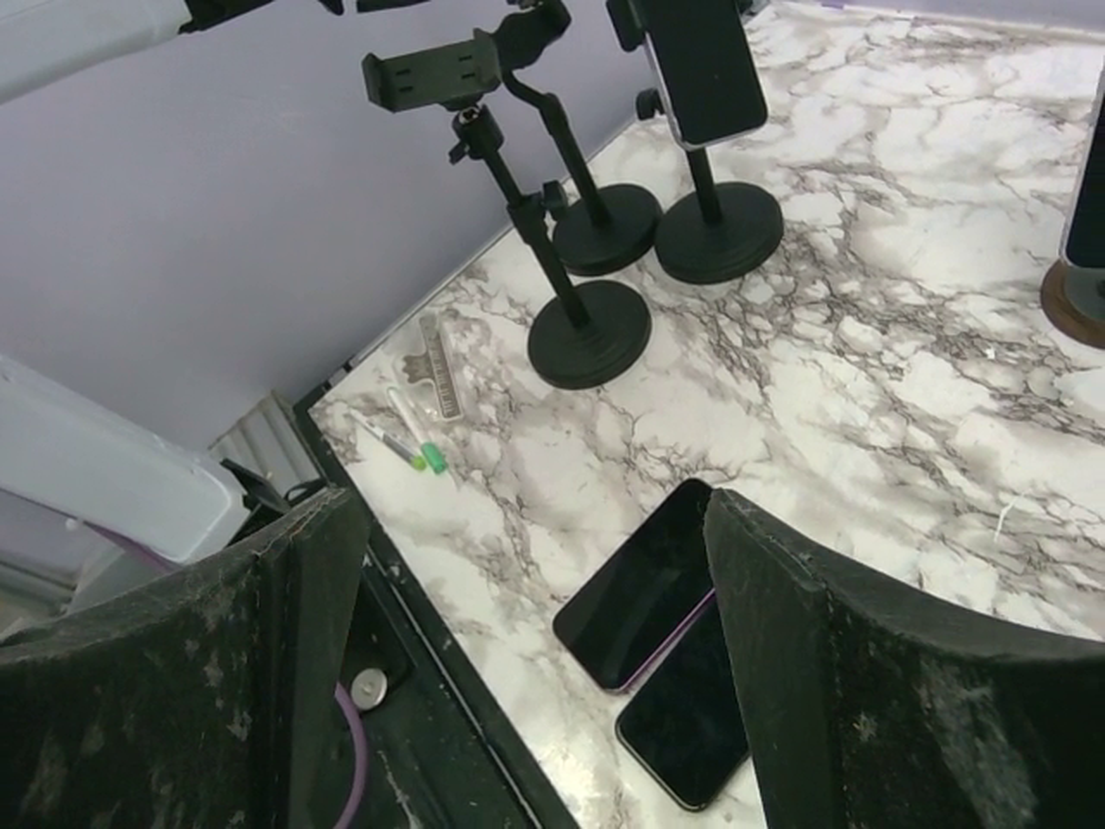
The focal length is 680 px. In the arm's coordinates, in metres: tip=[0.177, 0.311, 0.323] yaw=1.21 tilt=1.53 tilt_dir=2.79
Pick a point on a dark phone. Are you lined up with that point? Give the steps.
Dark phone: pixel (696, 42)
Spot straight below the gripper: (759, 767)
Gap right in the picture: about 0.067 m, ignoring height (the point only appears left of the landing spot because of the viewpoint)
Gap up in the picture: about 0.365 m
Picture right, in the arm's axes = (cos(yaw), sin(yaw)) = (cos(1.21), sin(1.21)) = (0.353, 0.936)
Picture up, in the arm's axes = (-sin(yaw), cos(yaw)) = (-0.936, 0.353)
Move = gap right * picture right + gap up * picture up = 0.067 * (0.353, 0.936) + 0.365 * (-0.936, 0.353) = (-0.318, 0.192) m
Target = tip + move = (0.177, 0.311) + (-0.318, 0.192) = (-0.141, 0.503) m
Length of the move = sqrt((-0.318)^2 + 0.192^2) = 0.371 m
Lined up (within 0.02 m)? 0.371 >= 0.02, so no
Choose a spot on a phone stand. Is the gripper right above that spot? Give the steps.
Phone stand: pixel (593, 332)
Spot straight below the gripper: (759, 767)
Gap right in the picture: about -0.071 m
Gap up in the picture: about 0.338 m
Picture right, in the arm's axes = (cos(yaw), sin(yaw)) = (cos(1.21), sin(1.21)) = (0.353, 0.936)
Picture up, in the arm's axes = (-sin(yaw), cos(yaw)) = (-0.936, 0.353)
Move = gap right * picture right + gap up * picture up = -0.071 * (0.353, 0.936) + 0.338 * (-0.936, 0.353) = (-0.341, 0.053) m
Target = tip + move = (0.177, 0.311) + (-0.341, 0.053) = (-0.164, 0.364) m
Length of the move = sqrt((-0.341)^2 + 0.053^2) = 0.345 m
Lined up (within 0.02 m)? 0.345 >= 0.02, so no
